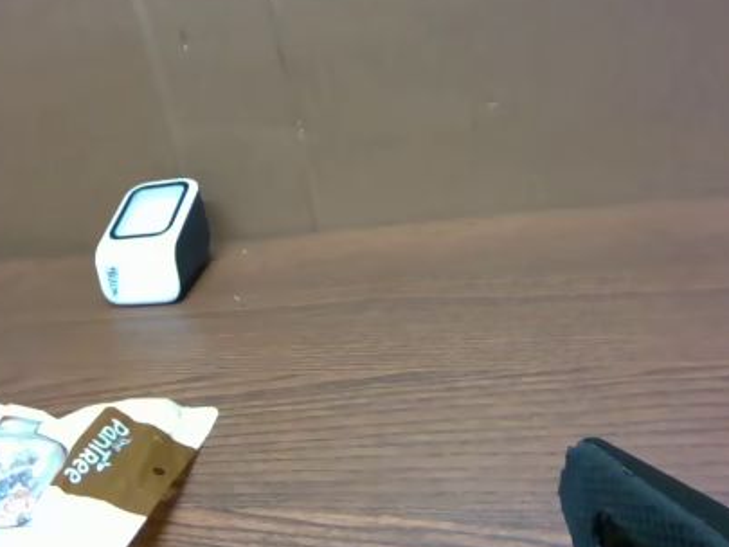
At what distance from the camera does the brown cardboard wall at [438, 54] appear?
55.3 centimetres
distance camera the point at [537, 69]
54.9 centimetres
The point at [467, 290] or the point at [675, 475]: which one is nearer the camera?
the point at [675, 475]
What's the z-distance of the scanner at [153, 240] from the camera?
54.0 centimetres
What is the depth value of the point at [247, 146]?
62.3 centimetres
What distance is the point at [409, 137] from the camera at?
59.5 centimetres
